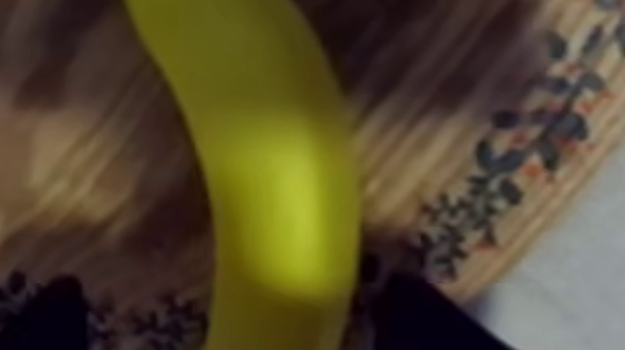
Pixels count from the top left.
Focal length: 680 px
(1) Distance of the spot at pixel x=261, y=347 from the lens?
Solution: The distance between the lens and the spot at pixel x=261, y=347 is 15.1 cm.
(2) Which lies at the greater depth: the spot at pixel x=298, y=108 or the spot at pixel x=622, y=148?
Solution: Out of the spot at pixel x=298, y=108 and the spot at pixel x=622, y=148, the one further from the camera is the spot at pixel x=622, y=148.
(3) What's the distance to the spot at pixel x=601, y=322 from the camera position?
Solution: From the lens, the spot at pixel x=601, y=322 is about 21.0 cm away.
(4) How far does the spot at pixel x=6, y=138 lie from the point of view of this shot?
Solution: The spot at pixel x=6, y=138 appears at a camera distance of 18.3 cm.
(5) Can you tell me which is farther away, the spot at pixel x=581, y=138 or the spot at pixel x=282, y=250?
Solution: Measured from the camera, the farther of the spot at pixel x=581, y=138 and the spot at pixel x=282, y=250 is the spot at pixel x=581, y=138.
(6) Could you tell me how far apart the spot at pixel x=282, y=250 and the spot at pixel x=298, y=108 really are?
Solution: A straight line from the spot at pixel x=282, y=250 to the spot at pixel x=298, y=108 would be 3.0 cm long.
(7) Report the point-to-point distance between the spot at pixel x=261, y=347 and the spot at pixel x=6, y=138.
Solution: From the spot at pixel x=261, y=347 to the spot at pixel x=6, y=138 it is 9.7 cm.
